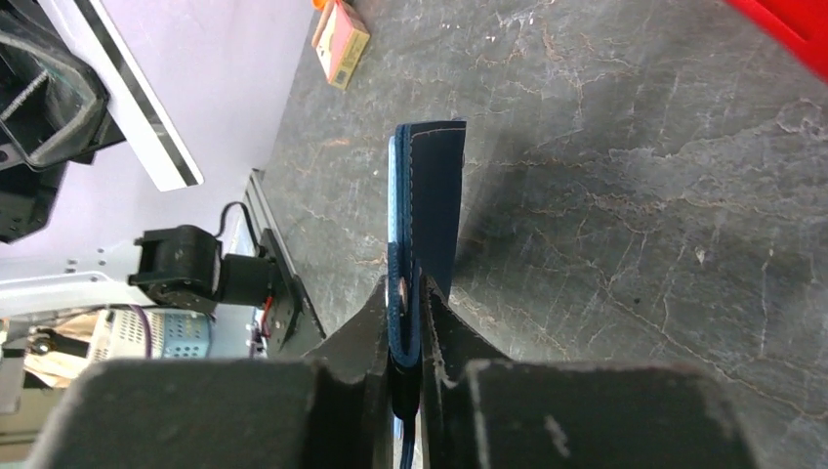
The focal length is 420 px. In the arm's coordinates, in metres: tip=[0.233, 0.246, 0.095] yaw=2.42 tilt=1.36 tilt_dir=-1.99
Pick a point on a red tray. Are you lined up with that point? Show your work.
Red tray: at (803, 26)
Spot straight below the gripper: (559, 306)
Offset right in the image ≈ 0.111 m
Offset up in the image ≈ 0.057 m
Image right, in the arm's axes = (cos(yaw), sin(yaw)) = (cos(2.42), sin(2.42)) = (-0.751, 0.661)
Image up, in the arm's axes = (-sin(yaw), cos(yaw)) = (-0.661, -0.751)
Move = offset right × image right + offset up × image up = 0.111 × (-0.751, 0.661) + 0.057 × (-0.661, -0.751) = (-0.121, 0.031) m
Goal = tip + move = (0.233, 0.246) + (-0.121, 0.031) = (0.112, 0.277) m
Distance to move = √((-0.121)² + 0.031²) = 0.125 m
Lined up (within 0.02 m)? 0.125 ≥ 0.02, so no
